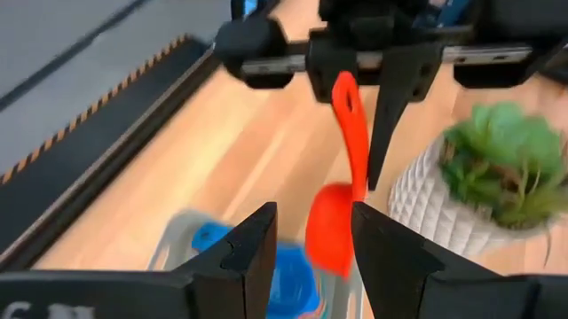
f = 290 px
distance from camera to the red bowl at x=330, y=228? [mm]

174 millimetres from the camera.

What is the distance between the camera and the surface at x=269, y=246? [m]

Estimated at 0.084 metres.

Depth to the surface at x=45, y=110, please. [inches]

Close to 54.2 inches.

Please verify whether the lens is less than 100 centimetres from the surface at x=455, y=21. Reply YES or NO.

YES

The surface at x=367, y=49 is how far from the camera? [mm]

Maybe 168 millimetres.

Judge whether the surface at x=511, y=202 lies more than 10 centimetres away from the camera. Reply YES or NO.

YES

